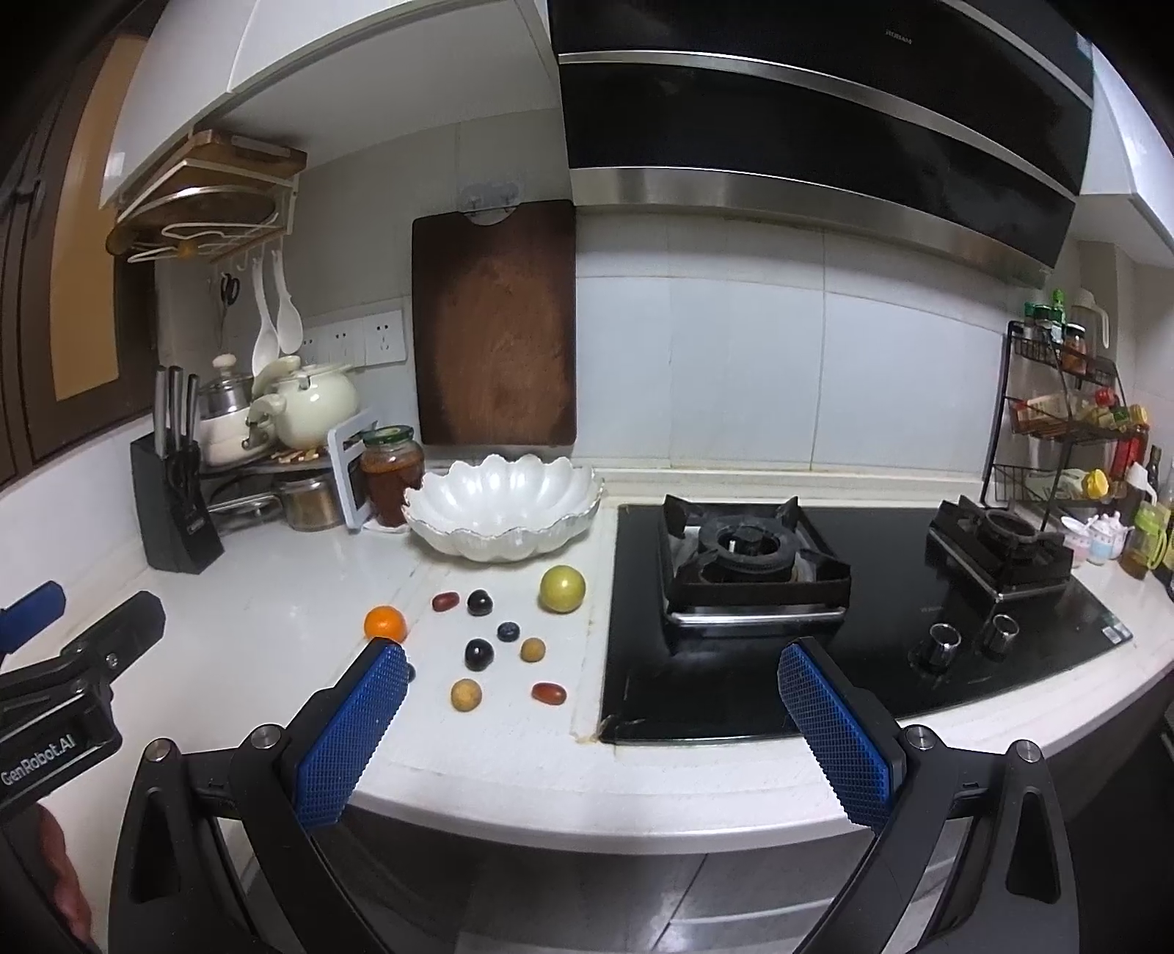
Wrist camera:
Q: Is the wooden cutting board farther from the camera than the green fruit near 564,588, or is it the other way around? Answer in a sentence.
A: Between the wooden cutting board and the green fruit near 564,588, the object deeper in the scene is the wooden cutting board.
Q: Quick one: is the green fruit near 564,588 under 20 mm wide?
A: no
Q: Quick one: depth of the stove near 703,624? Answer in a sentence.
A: Along the camera's viewing axis, the stove near 703,624 is 435 mm out.
